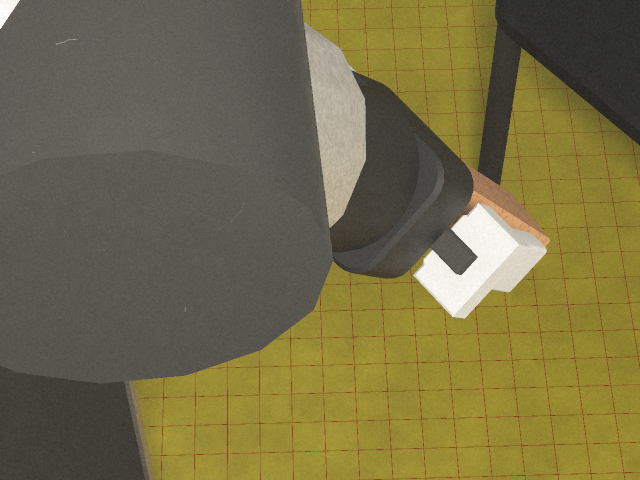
Query: For this image, determine the depth of the spot at (117, 374).
A. 33.0 inches
B. 66.6 inches
C. 134.5 inches
D. 16.3 inches
Result: D. 16.3 inches
Query: Camera-wise, the spot at (215, 287) or the spot at (420, 295), which is closer?
A. the spot at (215, 287)
B. the spot at (420, 295)
Result: A. the spot at (215, 287)
Query: At what distance from the camera does the spot at (455, 63) appear?
A. 20.1 inches
B. 84.4 inches
C. 41.2 inches
D. 173.2 inches
Result: B. 84.4 inches
Query: Give me the range from the camera to the spot at (240, 379).
A. 114.1 inches
B. 272.4 inches
C. 73.8 inches
D. 176.3 inches
Result: C. 73.8 inches
Query: What's the camera's distance to the spot at (5, 351)?
A. 15.7 inches
B. 26.9 inches
Result: A. 15.7 inches
